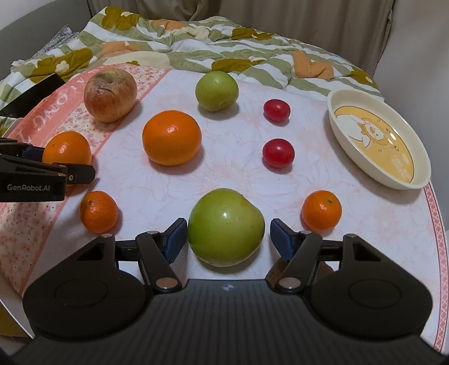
Would the horizontal pixel coordinate of the centre be larger than that of the plate near <375, 136>?
No

In an upside-down mirrored copy of this picture, flipped only top to bottom, which half holds the part of the plate near <375, 136>: right or left?
Right

